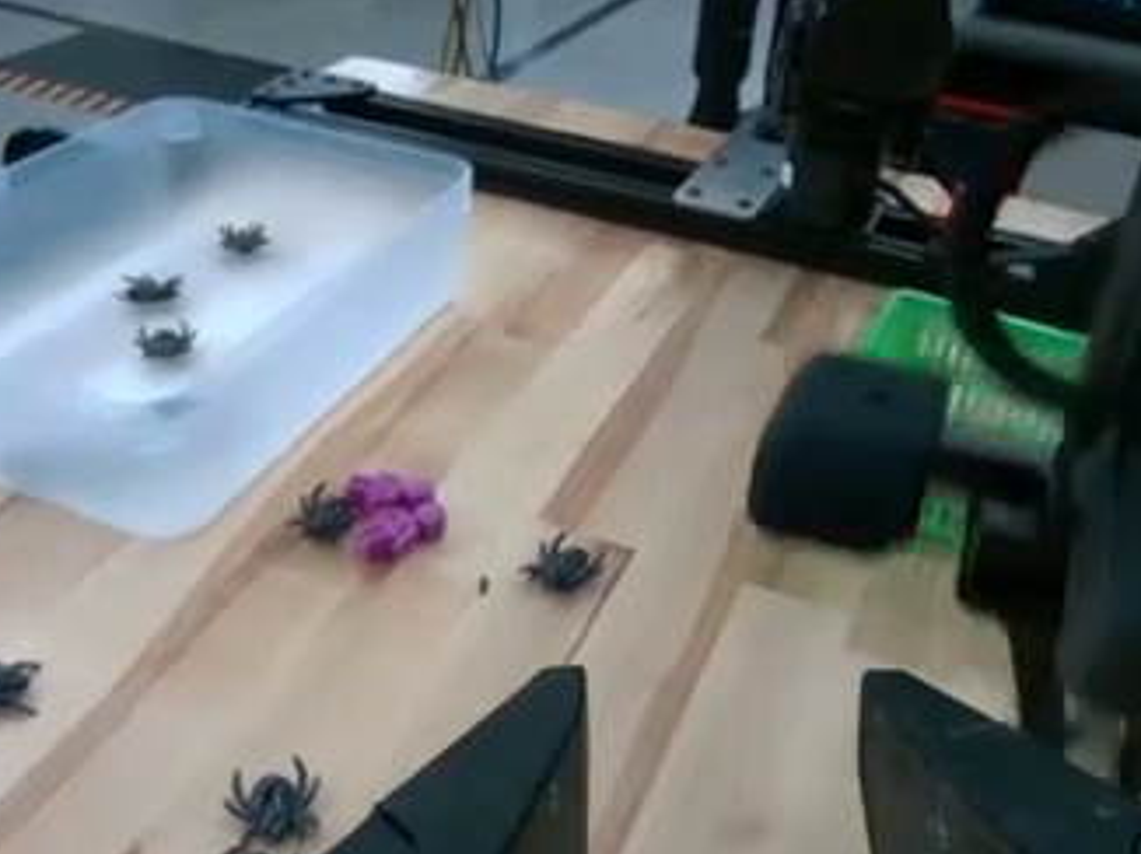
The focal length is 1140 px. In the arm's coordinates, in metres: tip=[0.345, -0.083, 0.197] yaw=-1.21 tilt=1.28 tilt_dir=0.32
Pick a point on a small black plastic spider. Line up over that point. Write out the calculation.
Small black plastic spider: pixel (565, 565)
Spot straight below the gripper: below the image
Error right in the image ~ -0.009 m
Error up in the image ~ 0.258 m
Image right, in the arm's axes = (cos(yaw), sin(yaw)) = (cos(-1.21), sin(-1.21)) = (0.353, -0.936)
Image up, in the arm's axes = (-sin(yaw), cos(yaw)) = (0.936, 0.353)
Move = error right * image right + error up * image up = -0.009 * (0.353, -0.936) + 0.258 * (0.936, 0.353) = (0.238, 0.099) m
New position = tip + move = (0.345, -0.083) + (0.238, 0.099) = (0.583, 0.016) m
Distance to move = sqrt(0.238**2 + 0.099**2) = 0.258 m
Lined up already (within 0.02 m)? 0.258 >= 0.02, so no
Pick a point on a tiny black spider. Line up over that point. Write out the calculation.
Tiny black spider: pixel (323, 516)
Spot straight below the gripper: below the image
Error right in the image ~ -0.103 m
Error up in the image ~ 0.274 m
Image right, in the arm's axes = (cos(yaw), sin(yaw)) = (cos(-1.21), sin(-1.21)) = (0.353, -0.936)
Image up, in the arm's axes = (-sin(yaw), cos(yaw)) = (0.936, 0.353)
Move = error right * image right + error up * image up = -0.103 * (0.353, -0.936) + 0.274 * (0.936, 0.353) = (0.220, 0.193) m
New position = tip + move = (0.345, -0.083) + (0.220, 0.193) = (0.565, 0.110) m
Distance to move = sqrt(0.220**2 + 0.193**2) = 0.293 m
Lined up already (within 0.02 m)? 0.293 >= 0.02, so no
